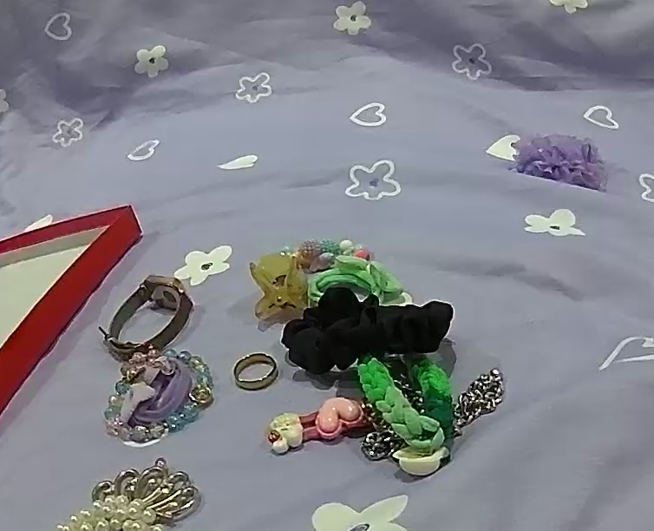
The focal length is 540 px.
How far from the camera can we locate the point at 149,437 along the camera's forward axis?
23.9 cm

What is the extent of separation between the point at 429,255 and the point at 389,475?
0.544 feet

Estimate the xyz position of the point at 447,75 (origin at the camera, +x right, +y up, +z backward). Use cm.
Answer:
(13.1, 21.5, -55.6)

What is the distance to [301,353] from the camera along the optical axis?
0.264m

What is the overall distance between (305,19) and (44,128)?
1.166 ft

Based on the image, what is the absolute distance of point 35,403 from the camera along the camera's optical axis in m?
0.279

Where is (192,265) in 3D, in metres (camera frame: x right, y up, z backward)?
(-0.096, 0.002, -0.380)

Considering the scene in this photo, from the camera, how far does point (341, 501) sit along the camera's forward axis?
18.7 cm

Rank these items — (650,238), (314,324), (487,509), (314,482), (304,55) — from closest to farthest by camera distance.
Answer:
(487,509) → (314,482) → (314,324) → (650,238) → (304,55)

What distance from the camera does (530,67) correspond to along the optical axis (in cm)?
52.3

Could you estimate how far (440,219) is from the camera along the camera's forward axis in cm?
36.9

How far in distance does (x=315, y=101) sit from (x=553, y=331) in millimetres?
391

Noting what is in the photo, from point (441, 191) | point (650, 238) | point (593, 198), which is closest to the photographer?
point (650, 238)

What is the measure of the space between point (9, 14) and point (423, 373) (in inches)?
27.85

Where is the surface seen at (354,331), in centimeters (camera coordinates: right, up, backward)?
(1.2, -3.0, -24.2)

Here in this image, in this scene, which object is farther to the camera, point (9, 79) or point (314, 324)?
point (9, 79)

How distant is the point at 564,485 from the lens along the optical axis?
17.2 centimetres

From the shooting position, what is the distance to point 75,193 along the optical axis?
553mm

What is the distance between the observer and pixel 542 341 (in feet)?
0.843

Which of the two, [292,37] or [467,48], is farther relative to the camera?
[292,37]

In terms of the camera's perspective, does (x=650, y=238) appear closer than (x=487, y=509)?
No

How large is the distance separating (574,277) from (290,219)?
20.7 centimetres

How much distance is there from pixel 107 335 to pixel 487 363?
0.231m
